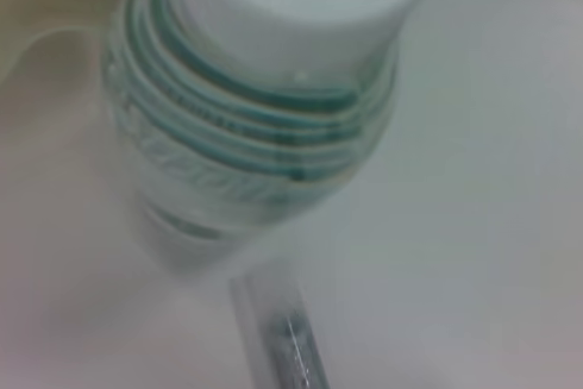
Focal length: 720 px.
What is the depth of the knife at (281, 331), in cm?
24.0
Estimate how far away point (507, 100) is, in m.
0.28
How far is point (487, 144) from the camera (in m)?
0.27
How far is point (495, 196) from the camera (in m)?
0.27
